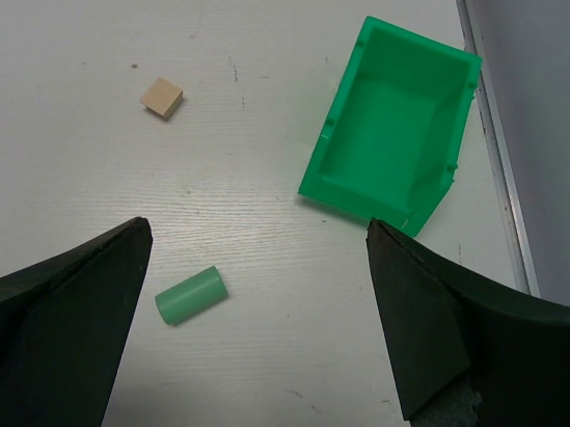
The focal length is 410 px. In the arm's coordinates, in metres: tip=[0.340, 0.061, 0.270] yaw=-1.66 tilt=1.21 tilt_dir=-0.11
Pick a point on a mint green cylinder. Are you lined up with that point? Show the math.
Mint green cylinder: pixel (202, 291)
Where the gripper would land if lowered vertically: (255, 286)
Offset right in the picture ≈ -0.046 m
Offset up in the picture ≈ -0.008 m
Picture right, in the arm's axes = (cos(yaw), sin(yaw)) = (cos(-1.66), sin(-1.66)) = (-0.089, -0.996)
Picture up, in the arm's axes = (-sin(yaw), cos(yaw)) = (0.996, -0.089)
Move = offset right × picture right + offset up × picture up = -0.046 × (-0.089, -0.996) + (-0.008) × (0.996, -0.089) = (-0.004, 0.047) m
New position = tip + move = (0.340, 0.061) + (-0.004, 0.047) = (0.336, 0.108) m
Distance to move = √((-0.004)² + 0.047²) = 0.047 m
Lined up (within 0.02 m)? 0.047 ≥ 0.02, so no
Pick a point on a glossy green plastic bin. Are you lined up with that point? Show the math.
Glossy green plastic bin: pixel (384, 156)
Where the gripper would land if lowered vertically: (255, 286)
Offset right in the picture ≈ 0.135 m
Offset up in the picture ≈ 0.137 m
Picture right, in the arm's axes = (cos(yaw), sin(yaw)) = (cos(-1.66), sin(-1.66)) = (-0.089, -0.996)
Picture up, in the arm's axes = (-sin(yaw), cos(yaw)) = (0.996, -0.089)
Move = offset right × picture right + offset up × picture up = 0.135 × (-0.089, -0.996) + 0.137 × (0.996, -0.089) = (0.124, -0.147) m
New position = tip + move = (0.340, 0.061) + (0.124, -0.147) = (0.464, -0.086) m
Distance to move = √(0.124² + (-0.147)²) = 0.192 m
Lined up (within 0.02 m)? 0.192 ≥ 0.02, so no
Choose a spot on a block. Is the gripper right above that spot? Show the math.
Block: pixel (163, 97)
Where the gripper would land if lowered vertically: (255, 286)
Offset right in the picture ≈ -0.100 m
Offset up in the picture ≈ 0.187 m
Picture right, in the arm's axes = (cos(yaw), sin(yaw)) = (cos(-1.66), sin(-1.66)) = (-0.089, -0.996)
Picture up, in the arm's axes = (-sin(yaw), cos(yaw)) = (0.996, -0.089)
Move = offset right × picture right + offset up × picture up = -0.100 × (-0.089, -0.996) + 0.187 × (0.996, -0.089) = (0.195, 0.083) m
New position = tip + move = (0.340, 0.061) + (0.195, 0.083) = (0.535, 0.144) m
Distance to move = √(0.195² + 0.083²) = 0.212 m
Lined up (within 0.02 m)? 0.212 ≥ 0.02, so no
